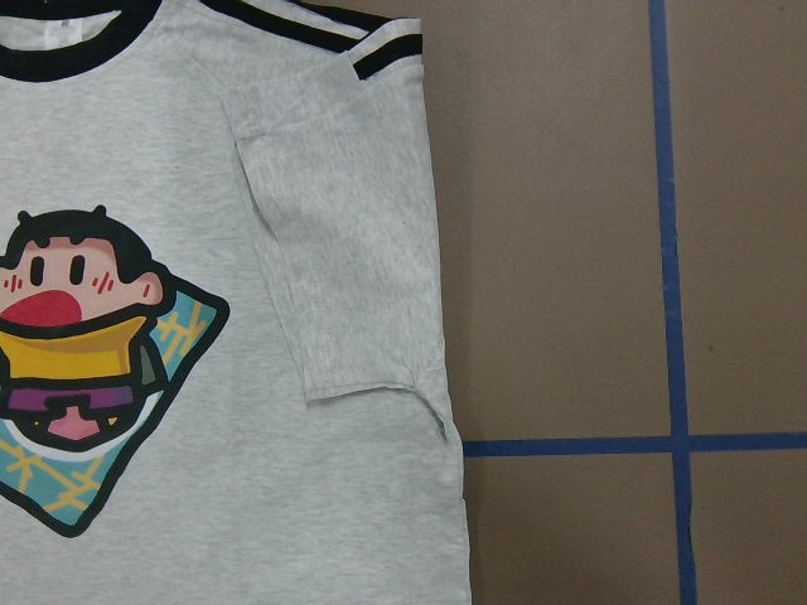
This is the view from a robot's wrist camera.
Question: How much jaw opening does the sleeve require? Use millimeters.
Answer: 119

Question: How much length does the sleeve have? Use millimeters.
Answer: 208

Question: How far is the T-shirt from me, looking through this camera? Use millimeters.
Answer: 370

